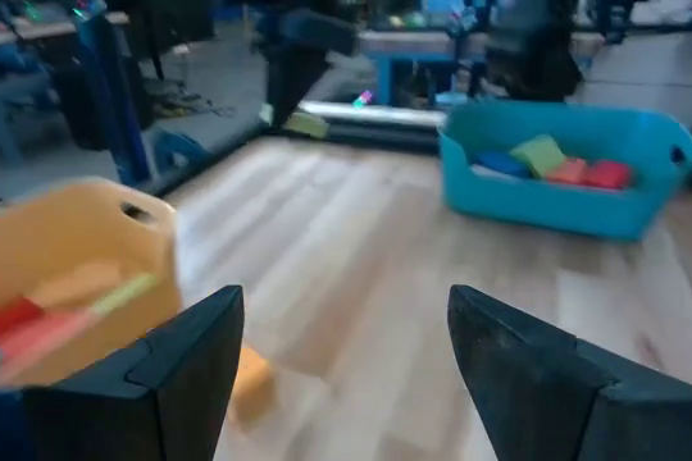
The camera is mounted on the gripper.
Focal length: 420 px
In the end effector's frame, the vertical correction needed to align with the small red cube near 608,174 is 3 cm down.
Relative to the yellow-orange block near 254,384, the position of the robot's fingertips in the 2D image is higher.
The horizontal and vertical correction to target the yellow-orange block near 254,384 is 4 cm left and 10 cm down.
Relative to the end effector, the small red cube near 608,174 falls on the right.
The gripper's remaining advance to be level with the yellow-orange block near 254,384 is 9 cm.
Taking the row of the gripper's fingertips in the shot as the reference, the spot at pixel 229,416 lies below it.
